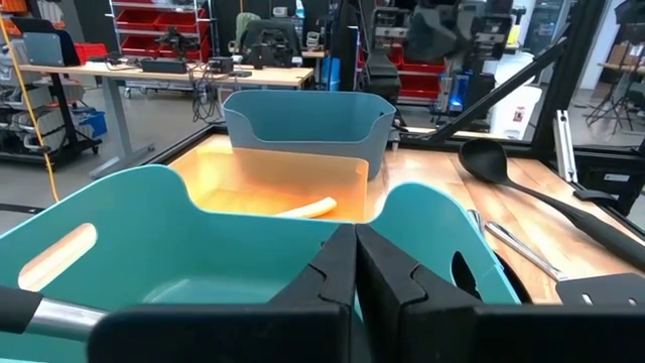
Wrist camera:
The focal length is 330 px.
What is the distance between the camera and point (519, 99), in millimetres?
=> 3380 mm
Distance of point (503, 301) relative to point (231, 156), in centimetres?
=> 41.9 cm
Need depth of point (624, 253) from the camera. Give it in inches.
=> 15.1 in
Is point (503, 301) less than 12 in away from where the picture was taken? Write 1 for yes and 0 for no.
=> 1
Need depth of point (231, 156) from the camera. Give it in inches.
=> 19.5 in
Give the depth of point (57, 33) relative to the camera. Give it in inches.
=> 85.6 in
